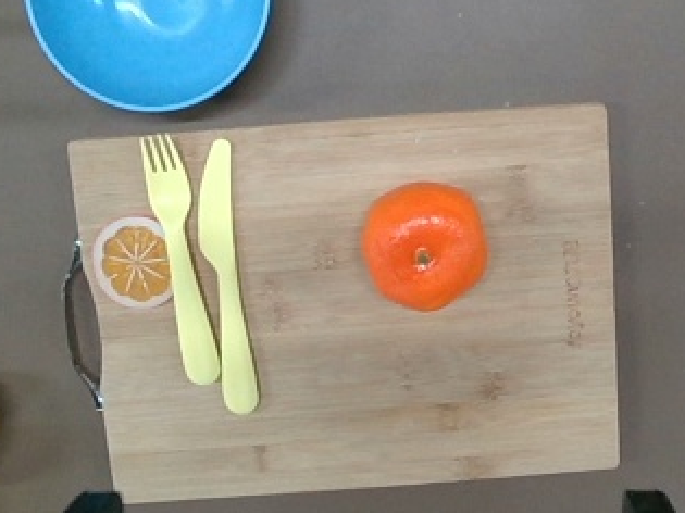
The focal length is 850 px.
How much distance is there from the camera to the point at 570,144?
0.50 metres

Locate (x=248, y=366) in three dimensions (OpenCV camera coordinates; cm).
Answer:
(-5.7, 6.8, 54.6)

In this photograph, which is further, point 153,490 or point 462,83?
point 153,490

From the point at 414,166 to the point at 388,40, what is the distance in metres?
0.08

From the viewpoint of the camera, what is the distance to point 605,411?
0.54m

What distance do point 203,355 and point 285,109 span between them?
162 millimetres

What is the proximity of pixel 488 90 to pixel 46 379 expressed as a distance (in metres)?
0.34

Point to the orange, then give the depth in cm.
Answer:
(425, 244), 46.6 cm

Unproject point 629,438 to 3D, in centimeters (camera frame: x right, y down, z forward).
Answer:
(19.1, 12.1, 55.4)

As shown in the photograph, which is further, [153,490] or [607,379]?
[153,490]

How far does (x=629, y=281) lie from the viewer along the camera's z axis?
0.53 m

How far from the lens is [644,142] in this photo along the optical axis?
1.679ft

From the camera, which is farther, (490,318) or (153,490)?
(153,490)

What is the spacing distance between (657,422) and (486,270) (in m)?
0.16

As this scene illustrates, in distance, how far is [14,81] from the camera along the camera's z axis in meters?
0.54

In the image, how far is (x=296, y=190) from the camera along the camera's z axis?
0.52m

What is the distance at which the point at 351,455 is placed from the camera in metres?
0.56

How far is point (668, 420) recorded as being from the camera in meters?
0.55
